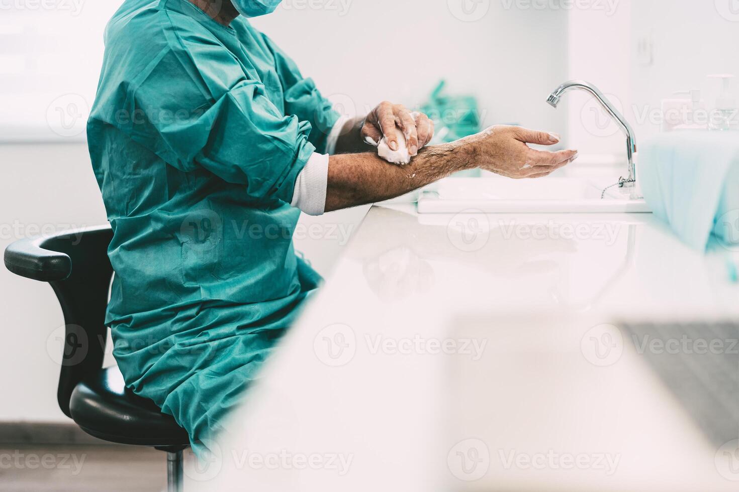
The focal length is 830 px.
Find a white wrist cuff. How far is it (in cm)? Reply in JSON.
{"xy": [312, 186], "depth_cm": 132.0}
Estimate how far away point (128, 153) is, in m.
1.322
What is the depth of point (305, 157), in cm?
131.0
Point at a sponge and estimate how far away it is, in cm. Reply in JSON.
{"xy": [391, 153], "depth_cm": 138.2}
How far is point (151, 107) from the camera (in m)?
1.242
